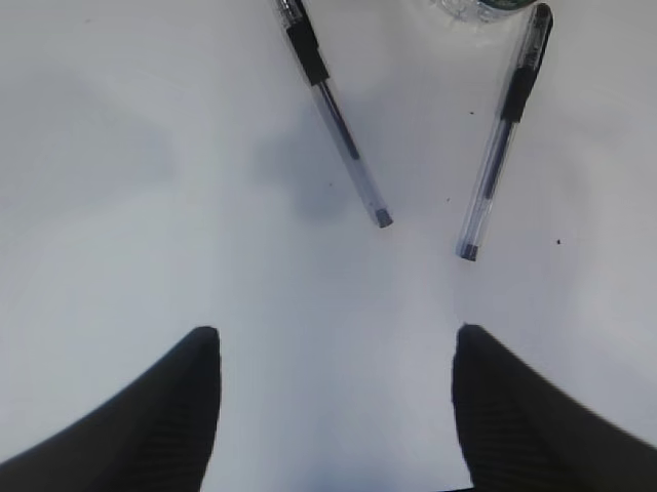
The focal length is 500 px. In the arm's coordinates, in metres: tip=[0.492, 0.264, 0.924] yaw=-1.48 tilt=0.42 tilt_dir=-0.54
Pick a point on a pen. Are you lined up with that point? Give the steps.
Pen: pixel (541, 21)
Where the gripper would land: (263, 280)
Offset right in the picture ≈ 0.157 m
Offset up in the picture ≈ 0.145 m
Picture right, in the arm's axes = (cos(yaw), sin(yaw)) = (cos(-1.48), sin(-1.48)) = (0.091, -0.996)
Picture up, in the arm's axes = (-sin(yaw), cos(yaw)) = (0.996, 0.091)
Move = offset right × picture right + offset up × picture up = 0.157 × (0.091, -0.996) + 0.145 × (0.996, 0.091) = (0.159, -0.143) m
Target = tip + move = (0.492, 0.264) + (0.159, -0.143) = (0.651, 0.121) m
Distance to move = √(0.159² + (-0.143)²) = 0.214 m
Lined up (within 0.02 m)? 0.214 ≥ 0.02, so no
